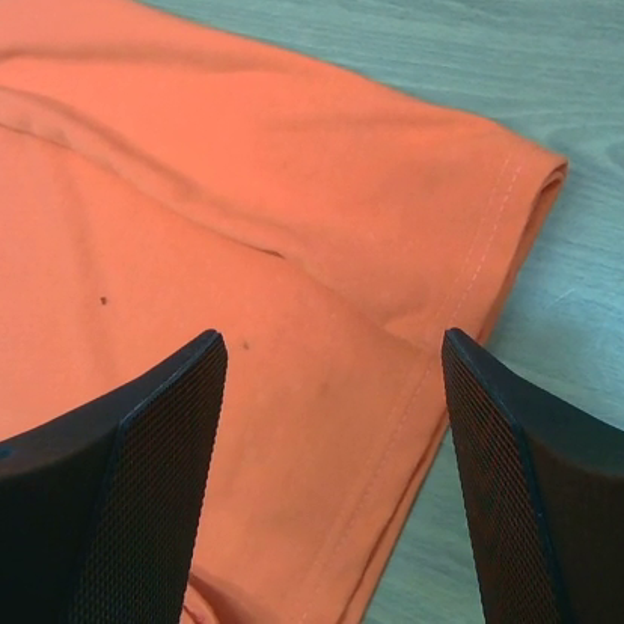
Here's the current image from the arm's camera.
Input: Teleop check — nudging the hand 20 cm forward, would it still be short of the orange fabric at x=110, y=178? Yes or no?
Output: no
Input: am i left of the orange fabric
Yes or no?
Output: no
